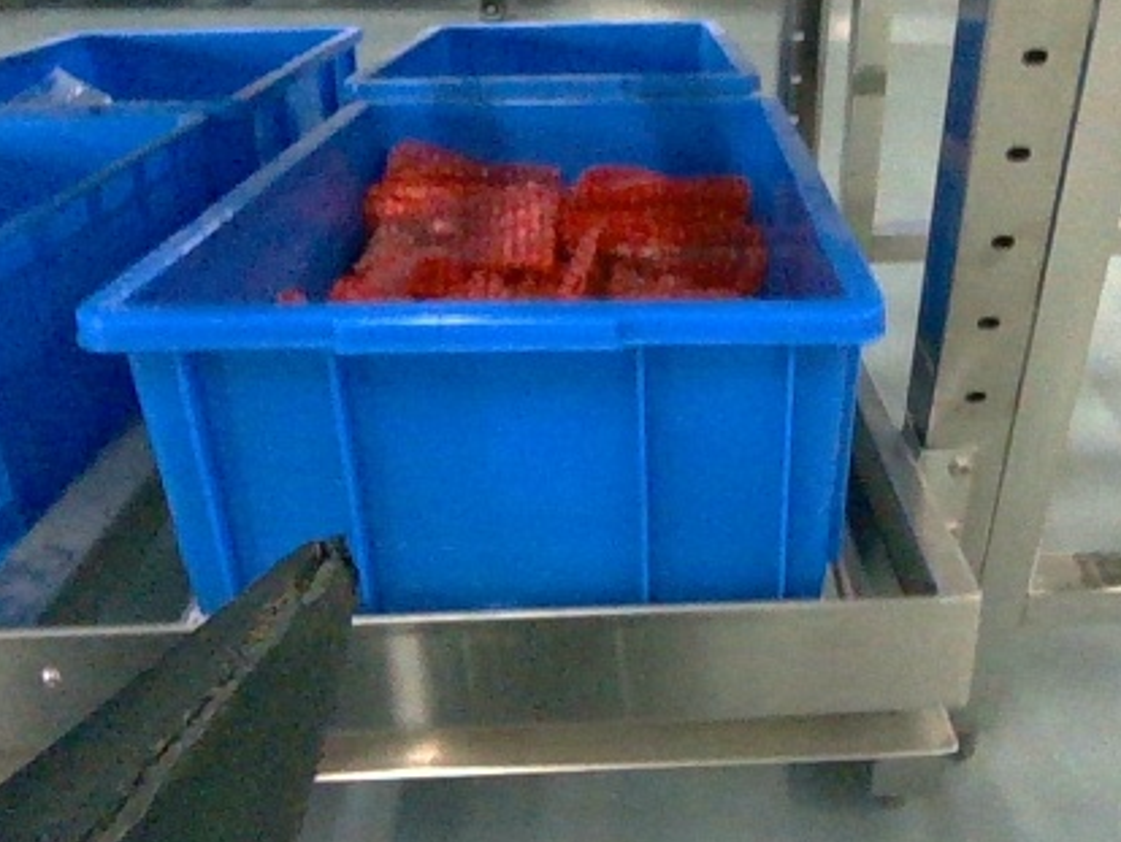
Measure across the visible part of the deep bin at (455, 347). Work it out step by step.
Actual size ≈ 32.9 cm
Opposite edges: (90, 347), (859, 347)
Size in pixels = 859 − 90 = 769 px
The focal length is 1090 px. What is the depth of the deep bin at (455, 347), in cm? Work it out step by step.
Depth = focal length × actual size / size in pixels = 1090 × 32.9 / 769 = 46.6 cm
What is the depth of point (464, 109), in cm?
88.4
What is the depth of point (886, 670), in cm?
53.4
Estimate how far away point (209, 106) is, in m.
0.879
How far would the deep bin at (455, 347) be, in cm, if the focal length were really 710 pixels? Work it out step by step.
Depth = focal length × actual size / size in pixels = 710 × 32.9 / 769 = 30.4 cm
